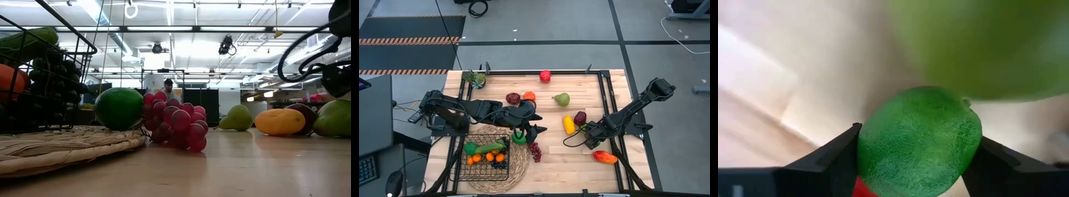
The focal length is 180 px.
the larger pale green fruit located at 981,44 camera distance: 3 in
the surface at 851,96 distance from viewpoint: 4 in
camera depth of the surface at 990,176: 3 in
lens-to-surface at 994,123 distance: 4 in
